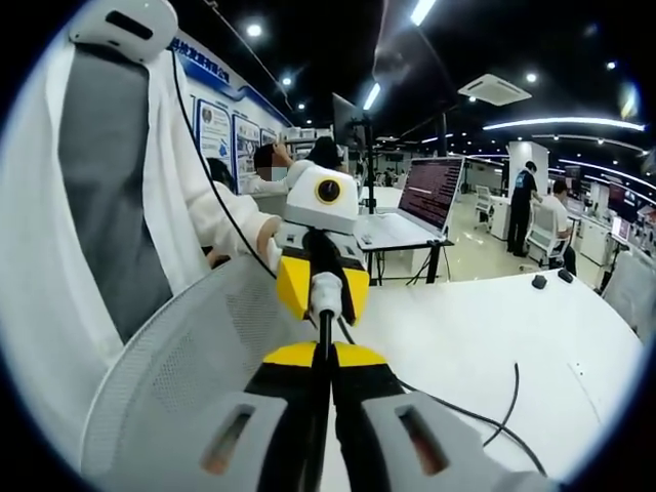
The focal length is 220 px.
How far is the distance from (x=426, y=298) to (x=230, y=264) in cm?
50.8

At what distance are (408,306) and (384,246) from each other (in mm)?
172

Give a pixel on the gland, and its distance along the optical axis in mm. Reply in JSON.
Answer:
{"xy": [324, 293], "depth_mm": 137}

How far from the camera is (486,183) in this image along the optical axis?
4250 millimetres

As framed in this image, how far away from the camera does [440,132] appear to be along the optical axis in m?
0.585

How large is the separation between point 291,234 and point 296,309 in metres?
0.087

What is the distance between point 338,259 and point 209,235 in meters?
0.234

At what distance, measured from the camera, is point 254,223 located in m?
0.313

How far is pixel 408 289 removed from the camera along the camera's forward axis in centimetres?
60.1

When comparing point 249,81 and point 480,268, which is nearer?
point 480,268

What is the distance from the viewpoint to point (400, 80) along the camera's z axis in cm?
55.6

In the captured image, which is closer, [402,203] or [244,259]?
[244,259]

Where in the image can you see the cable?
(324,339)

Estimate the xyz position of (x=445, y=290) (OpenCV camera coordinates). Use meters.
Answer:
(0.355, 0.127, 0.578)

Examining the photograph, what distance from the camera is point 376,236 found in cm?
62.6

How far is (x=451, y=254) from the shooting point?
8.487 feet

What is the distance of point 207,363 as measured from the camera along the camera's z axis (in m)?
0.189

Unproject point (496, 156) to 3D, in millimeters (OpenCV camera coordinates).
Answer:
(4405, -2412, 3985)

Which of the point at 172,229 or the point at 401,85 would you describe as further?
the point at 401,85
